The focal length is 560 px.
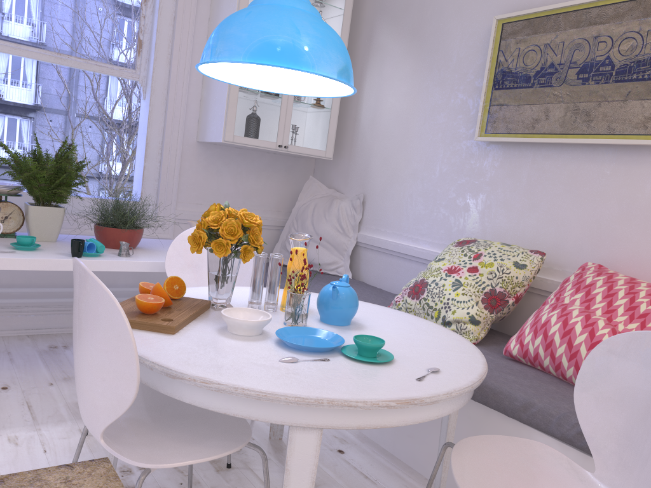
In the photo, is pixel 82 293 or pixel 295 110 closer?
pixel 82 293

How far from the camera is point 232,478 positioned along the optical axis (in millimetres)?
2007

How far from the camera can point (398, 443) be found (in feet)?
7.63

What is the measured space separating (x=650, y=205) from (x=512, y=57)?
38.8 inches

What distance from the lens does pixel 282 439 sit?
92.8 inches

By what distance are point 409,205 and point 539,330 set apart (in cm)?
143

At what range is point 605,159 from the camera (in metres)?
2.43

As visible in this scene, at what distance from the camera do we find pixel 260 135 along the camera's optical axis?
3.49 meters

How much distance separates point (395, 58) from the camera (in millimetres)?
3547

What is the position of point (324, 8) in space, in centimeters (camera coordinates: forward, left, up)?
(360, 1, 150)

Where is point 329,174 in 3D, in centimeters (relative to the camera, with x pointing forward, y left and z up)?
(407, -3, 50)

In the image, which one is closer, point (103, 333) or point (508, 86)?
point (103, 333)

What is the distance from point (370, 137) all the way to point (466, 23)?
933mm

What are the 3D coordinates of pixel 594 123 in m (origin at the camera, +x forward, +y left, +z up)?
(2.41, -1.15, 0.51)

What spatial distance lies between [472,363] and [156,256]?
1.71m

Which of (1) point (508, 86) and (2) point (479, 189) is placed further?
(2) point (479, 189)

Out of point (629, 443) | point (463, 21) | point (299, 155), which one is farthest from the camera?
point (299, 155)

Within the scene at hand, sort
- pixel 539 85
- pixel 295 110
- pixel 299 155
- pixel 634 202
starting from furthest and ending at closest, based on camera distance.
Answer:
pixel 299 155 → pixel 295 110 → pixel 539 85 → pixel 634 202

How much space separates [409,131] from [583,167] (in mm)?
1162

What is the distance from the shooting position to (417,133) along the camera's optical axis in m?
3.36

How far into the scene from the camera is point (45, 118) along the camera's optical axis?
241 inches

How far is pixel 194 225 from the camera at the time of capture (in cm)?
310

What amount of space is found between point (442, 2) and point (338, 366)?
2.57 meters
